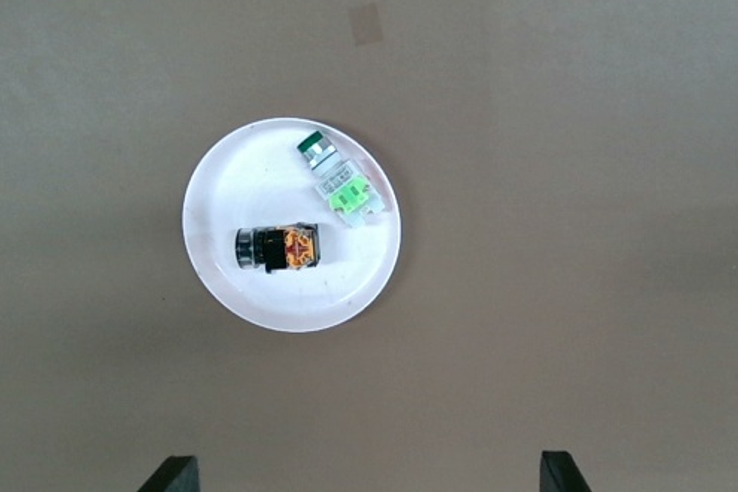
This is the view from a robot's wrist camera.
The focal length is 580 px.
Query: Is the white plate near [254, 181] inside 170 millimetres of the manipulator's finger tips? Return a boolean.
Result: False
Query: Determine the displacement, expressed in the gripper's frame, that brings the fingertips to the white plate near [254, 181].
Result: Left: 125 millimetres, up: 90 millimetres and forward: 343 millimetres
